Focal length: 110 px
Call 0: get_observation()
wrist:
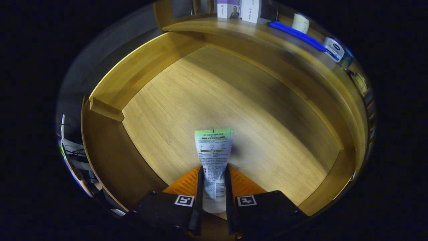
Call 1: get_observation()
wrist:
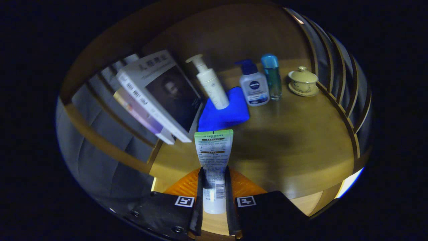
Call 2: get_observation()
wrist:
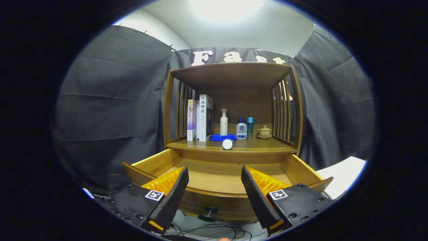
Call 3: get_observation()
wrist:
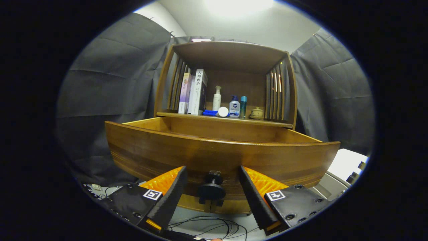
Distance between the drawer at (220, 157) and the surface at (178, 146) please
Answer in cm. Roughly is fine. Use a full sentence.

As the crow flies, the drawer at (220, 157) to the surface at (178, 146) is 6 centimetres.

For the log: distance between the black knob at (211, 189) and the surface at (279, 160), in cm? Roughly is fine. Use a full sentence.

The black knob at (211, 189) and the surface at (279, 160) are 11 centimetres apart.

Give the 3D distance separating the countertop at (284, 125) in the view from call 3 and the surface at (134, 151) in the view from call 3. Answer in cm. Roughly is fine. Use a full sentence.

The straight-line distance between the countertop at (284, 125) in the view from call 3 and the surface at (134, 151) in the view from call 3 is 45 centimetres.

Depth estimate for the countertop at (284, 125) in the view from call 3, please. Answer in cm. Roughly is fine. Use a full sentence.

As far as I can tell, the countertop at (284, 125) in the view from call 3 is 35 centimetres from the camera.

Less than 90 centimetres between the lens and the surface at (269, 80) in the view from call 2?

Yes

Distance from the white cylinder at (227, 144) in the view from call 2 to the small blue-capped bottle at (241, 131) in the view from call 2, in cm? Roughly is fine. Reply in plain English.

Straight-line distance, the small blue-capped bottle at (241, 131) in the view from call 2 to the white cylinder at (227, 144) in the view from call 2: 24 centimetres.

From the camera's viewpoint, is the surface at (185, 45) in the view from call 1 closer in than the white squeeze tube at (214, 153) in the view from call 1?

No

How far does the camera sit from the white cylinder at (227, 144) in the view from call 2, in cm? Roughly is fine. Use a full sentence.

The range from the camera to the white cylinder at (227, 144) in the view from call 2 is 39 centimetres.

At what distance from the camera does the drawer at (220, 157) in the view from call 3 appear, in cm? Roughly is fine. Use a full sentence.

The camera sees the drawer at (220, 157) in the view from call 3 at a depth of 14 centimetres.

